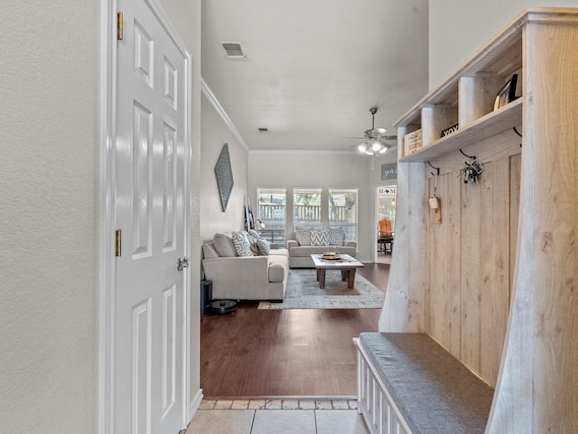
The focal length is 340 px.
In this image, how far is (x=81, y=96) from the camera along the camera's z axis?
104 cm

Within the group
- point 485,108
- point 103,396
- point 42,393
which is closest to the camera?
point 42,393

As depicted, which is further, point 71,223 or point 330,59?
point 330,59

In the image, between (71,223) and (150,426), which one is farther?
(150,426)

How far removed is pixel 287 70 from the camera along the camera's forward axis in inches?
156

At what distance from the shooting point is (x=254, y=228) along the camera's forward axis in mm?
8116

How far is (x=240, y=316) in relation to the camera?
3979 millimetres

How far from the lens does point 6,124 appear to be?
79cm

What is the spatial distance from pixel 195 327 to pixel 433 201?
1627 mm

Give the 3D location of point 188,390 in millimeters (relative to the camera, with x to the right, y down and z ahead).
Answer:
(-563, 975, 1952)

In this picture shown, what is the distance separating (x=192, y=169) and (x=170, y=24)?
0.78 metres

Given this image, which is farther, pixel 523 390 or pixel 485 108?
pixel 485 108

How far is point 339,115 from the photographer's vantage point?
566cm

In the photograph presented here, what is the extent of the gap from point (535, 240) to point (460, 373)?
2.80ft

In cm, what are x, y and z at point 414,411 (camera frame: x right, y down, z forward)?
(45, 69, 122)

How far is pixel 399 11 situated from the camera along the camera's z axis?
2.80 metres

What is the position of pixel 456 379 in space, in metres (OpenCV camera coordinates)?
(0.72, 0.70, 1.46)

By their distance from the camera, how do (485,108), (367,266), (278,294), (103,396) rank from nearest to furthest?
(103,396) < (485,108) < (278,294) < (367,266)

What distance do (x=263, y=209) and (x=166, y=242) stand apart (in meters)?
7.18

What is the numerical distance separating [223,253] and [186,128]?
2.97m

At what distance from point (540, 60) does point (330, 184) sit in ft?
25.5

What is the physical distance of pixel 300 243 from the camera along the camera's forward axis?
784 centimetres

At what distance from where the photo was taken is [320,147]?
839cm
